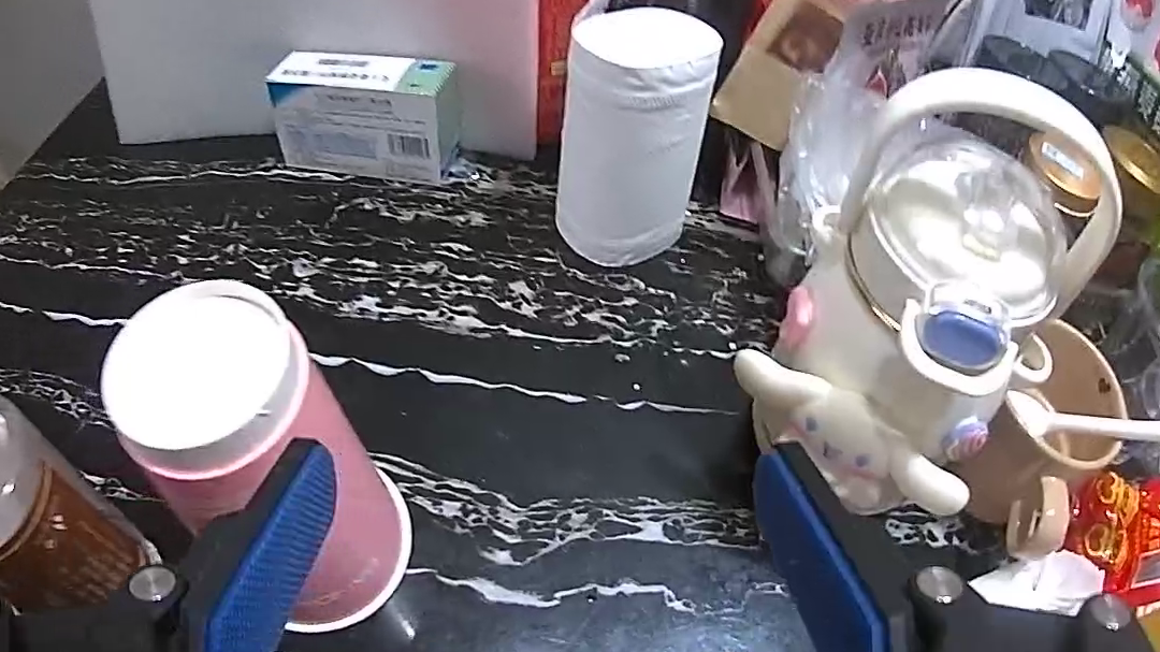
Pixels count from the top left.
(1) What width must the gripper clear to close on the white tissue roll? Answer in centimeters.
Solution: 7.5 cm
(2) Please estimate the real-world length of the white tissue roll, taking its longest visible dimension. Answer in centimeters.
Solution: 15.1 cm
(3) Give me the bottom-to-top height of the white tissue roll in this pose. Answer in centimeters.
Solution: 13.6 cm
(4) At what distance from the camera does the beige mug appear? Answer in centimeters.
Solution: 23.3 cm
